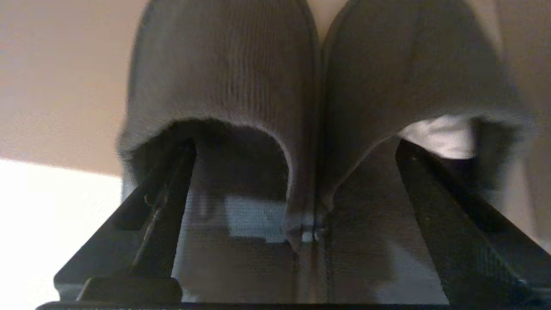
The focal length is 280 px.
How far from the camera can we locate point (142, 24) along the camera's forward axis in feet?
0.516

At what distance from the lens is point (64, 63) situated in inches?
5.98

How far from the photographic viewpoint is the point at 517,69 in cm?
16.4

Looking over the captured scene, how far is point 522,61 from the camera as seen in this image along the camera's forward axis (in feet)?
0.540

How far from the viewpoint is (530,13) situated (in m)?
0.170

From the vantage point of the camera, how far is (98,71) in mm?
152

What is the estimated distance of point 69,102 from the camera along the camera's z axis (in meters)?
0.148

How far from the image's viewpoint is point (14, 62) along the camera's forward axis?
150 millimetres

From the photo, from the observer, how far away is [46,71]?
0.150 m
